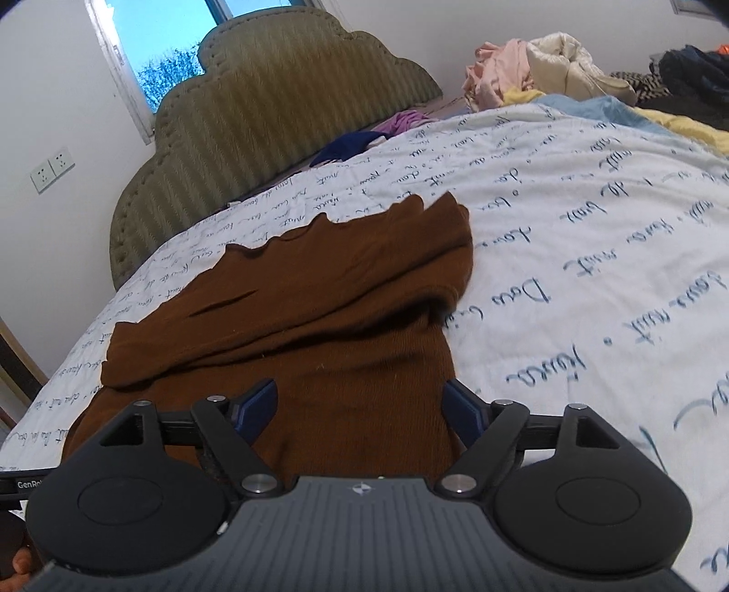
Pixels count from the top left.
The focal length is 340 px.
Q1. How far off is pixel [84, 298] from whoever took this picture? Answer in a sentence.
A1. The depth is 95.6 centimetres.

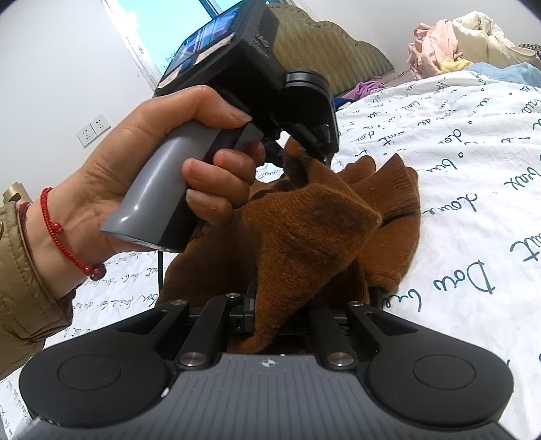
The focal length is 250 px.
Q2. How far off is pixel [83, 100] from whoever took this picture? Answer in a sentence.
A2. The depth is 93.2 centimetres.

